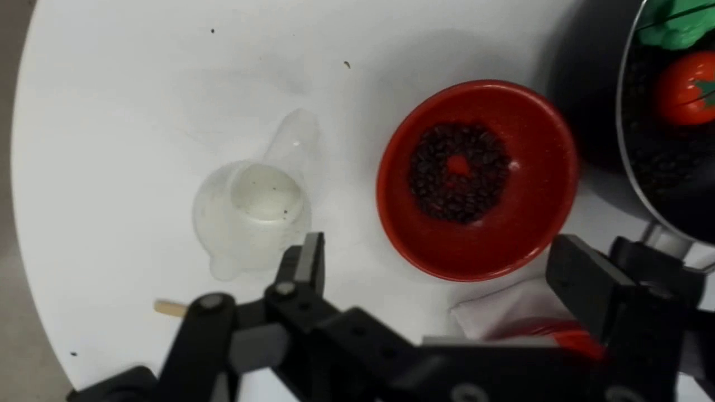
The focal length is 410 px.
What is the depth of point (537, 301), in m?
0.398
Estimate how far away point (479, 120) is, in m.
0.355
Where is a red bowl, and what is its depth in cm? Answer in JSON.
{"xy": [475, 252], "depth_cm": 36.1}
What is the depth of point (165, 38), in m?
0.333
